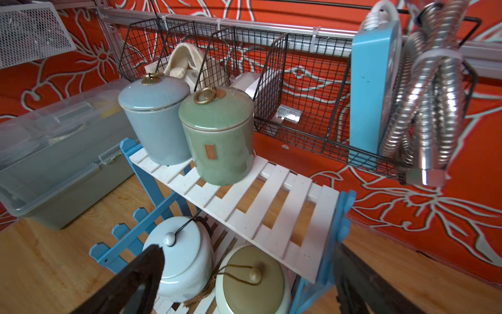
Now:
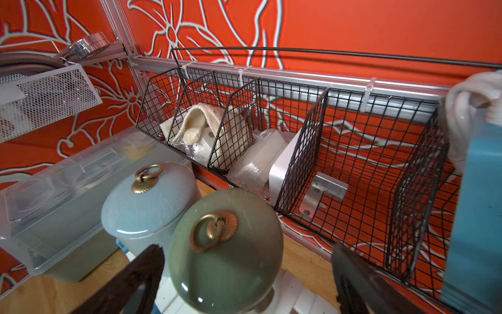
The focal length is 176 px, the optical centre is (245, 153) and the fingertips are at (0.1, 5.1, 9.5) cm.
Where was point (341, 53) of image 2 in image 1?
[298, 1]
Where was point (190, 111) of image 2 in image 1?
[175, 50]
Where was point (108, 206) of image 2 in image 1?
[125, 92]
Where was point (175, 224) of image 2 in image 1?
[177, 107]
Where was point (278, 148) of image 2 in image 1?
[250, 83]
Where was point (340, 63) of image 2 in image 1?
[298, 15]
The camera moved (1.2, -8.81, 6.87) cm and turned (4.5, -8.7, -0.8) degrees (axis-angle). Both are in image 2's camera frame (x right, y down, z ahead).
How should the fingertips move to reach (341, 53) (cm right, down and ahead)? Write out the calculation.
In image 1: (298, 1)
Lens distortion: small, but non-square pixels can throw off triangulation
Estimated depth ≈ 24.3 cm
Right of the camera ≈ 13.2 cm
Down from the camera ≈ -12.9 cm
Offset = (right, down, depth) - fingertips = (13.2, -12.9, 24.3) - (0.1, 5.1, 9.5) = (13.1, -18.0, 14.8) cm
Between the fingers? no
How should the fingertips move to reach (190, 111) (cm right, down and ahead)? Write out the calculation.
In image 1: (175, 50)
Lens distortion: small, but non-square pixels can throw off triangulation
Estimated depth ≈ 27.6 cm
Right of the camera ≈ -8.6 cm
Down from the camera ≈ -6.1 cm
Offset = (right, down, depth) - fingertips = (-8.6, -6.1, 27.6) - (0.1, 5.1, 9.5) = (-8.7, -11.2, 18.1) cm
Between the fingers? no
